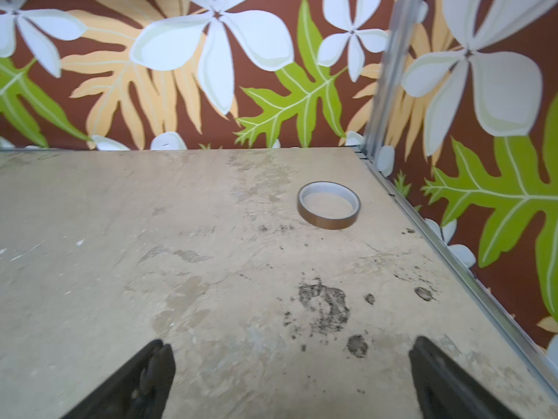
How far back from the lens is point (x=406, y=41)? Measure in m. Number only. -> 0.438
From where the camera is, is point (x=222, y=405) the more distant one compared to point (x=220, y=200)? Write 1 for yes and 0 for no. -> 0
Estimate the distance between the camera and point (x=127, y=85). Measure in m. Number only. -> 0.424
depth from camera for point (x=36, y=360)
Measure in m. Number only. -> 0.193
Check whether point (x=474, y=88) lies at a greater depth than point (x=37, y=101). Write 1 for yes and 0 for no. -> 0
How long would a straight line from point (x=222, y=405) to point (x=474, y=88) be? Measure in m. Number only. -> 0.435
